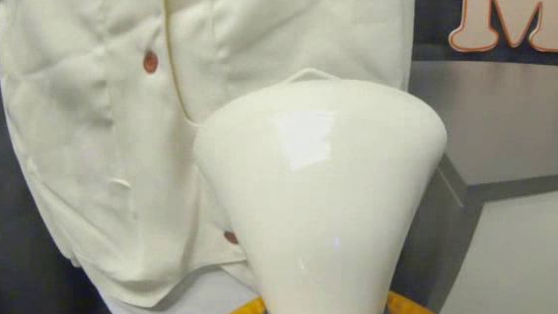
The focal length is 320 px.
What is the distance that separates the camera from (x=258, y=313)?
0.115 metres

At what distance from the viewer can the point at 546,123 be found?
171mm

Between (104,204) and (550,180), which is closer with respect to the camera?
(550,180)

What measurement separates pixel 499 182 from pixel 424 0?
443mm

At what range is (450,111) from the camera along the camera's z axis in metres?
0.209

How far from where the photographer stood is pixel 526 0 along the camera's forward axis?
373 millimetres

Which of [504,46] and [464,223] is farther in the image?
[504,46]

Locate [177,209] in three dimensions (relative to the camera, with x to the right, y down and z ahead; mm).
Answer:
(-89, 51, 264)

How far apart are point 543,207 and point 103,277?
16.71 inches

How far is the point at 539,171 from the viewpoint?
5.03 inches

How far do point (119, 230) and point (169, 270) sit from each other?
0.067m

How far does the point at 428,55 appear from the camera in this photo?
1.539ft

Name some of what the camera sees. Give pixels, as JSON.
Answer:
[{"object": "white garment steamer", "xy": [321, 210]}, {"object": "cream button-up shirt", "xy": [207, 23]}]

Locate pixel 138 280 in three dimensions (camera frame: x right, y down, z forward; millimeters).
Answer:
(-155, 146, 290)

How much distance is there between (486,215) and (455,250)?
3.2 cm

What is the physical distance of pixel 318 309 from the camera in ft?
0.316

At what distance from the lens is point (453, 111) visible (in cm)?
20.8

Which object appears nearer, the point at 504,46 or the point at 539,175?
the point at 539,175
